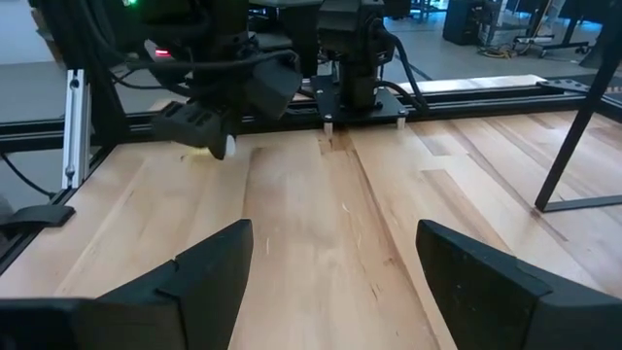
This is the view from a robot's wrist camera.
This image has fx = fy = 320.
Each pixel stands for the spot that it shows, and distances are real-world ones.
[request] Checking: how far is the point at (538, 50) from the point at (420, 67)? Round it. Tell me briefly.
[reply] 175 centimeters
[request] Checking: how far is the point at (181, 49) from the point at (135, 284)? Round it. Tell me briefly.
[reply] 27 centimeters
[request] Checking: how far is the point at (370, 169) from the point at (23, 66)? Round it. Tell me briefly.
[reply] 467 centimeters
